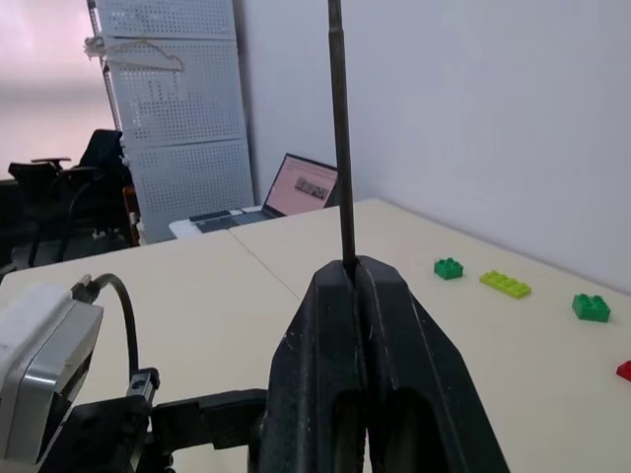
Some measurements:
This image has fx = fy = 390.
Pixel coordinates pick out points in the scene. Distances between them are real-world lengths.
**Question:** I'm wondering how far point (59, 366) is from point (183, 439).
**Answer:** Roughly 9.9 centimeters.

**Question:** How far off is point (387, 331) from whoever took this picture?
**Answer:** Estimated at 6.6 centimeters.

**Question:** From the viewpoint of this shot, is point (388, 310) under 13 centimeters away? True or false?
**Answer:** True.

